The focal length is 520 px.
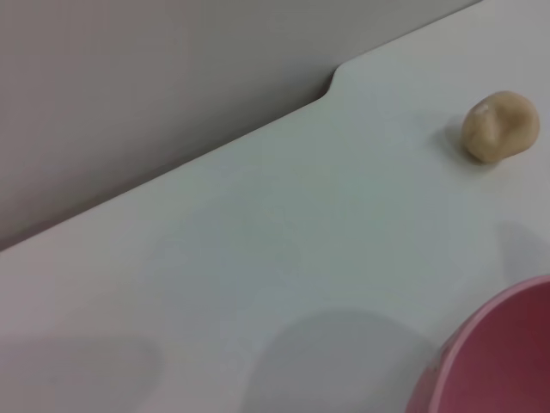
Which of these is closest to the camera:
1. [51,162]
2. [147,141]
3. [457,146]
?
[51,162]

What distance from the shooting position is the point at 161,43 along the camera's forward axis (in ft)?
1.055

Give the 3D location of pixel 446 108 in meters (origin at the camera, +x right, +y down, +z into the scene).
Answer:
(0.166, -0.093, 0.494)

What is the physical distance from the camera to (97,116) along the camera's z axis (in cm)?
32.7

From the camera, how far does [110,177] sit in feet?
1.238

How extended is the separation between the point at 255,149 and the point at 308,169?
0.146ft

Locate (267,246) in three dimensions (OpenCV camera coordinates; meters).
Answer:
(-0.001, 0.026, 0.357)

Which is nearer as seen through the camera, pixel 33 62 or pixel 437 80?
pixel 33 62

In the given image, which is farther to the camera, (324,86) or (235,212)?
(324,86)

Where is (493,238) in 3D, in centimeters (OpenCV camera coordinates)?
(17.2, 2.3, 40.5)

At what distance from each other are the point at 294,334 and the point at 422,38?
380mm

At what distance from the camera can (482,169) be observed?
451 mm

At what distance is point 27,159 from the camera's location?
314 mm

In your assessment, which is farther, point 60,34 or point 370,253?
point 370,253

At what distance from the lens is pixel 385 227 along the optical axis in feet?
1.276

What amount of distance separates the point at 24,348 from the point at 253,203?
171 millimetres

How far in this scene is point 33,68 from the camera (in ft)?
0.895

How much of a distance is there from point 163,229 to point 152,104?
85 mm

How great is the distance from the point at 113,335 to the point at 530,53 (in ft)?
1.754

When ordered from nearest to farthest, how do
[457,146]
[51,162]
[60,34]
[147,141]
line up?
[60,34] → [51,162] → [147,141] → [457,146]

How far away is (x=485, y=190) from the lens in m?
0.436

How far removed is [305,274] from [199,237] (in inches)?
2.94

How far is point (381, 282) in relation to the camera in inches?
14.12
